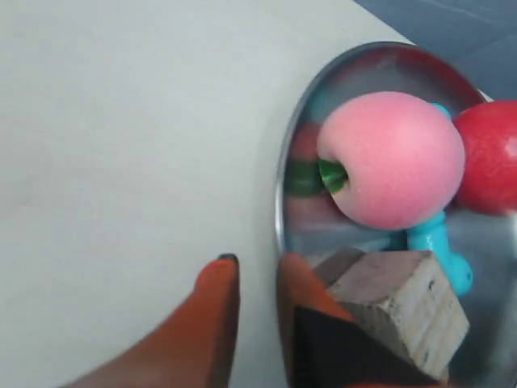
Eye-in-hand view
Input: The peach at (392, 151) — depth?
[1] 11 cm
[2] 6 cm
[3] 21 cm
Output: 3
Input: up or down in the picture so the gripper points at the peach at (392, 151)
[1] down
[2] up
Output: 2
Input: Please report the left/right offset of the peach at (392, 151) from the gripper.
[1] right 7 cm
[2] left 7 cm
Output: 1
